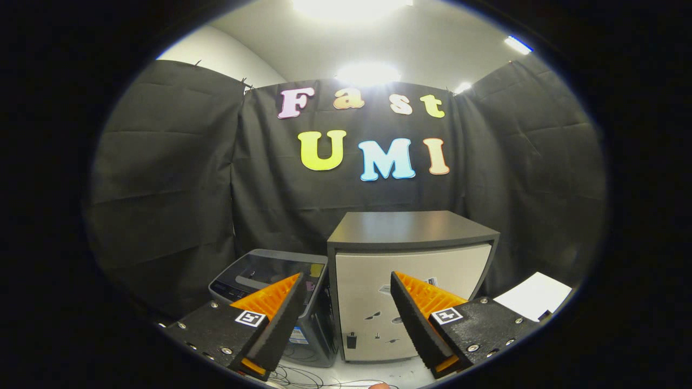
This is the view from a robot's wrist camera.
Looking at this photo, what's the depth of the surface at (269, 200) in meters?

0.512

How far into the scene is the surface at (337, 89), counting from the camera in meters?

0.480

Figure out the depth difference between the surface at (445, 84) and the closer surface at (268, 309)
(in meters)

0.694

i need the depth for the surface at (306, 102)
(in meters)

0.482

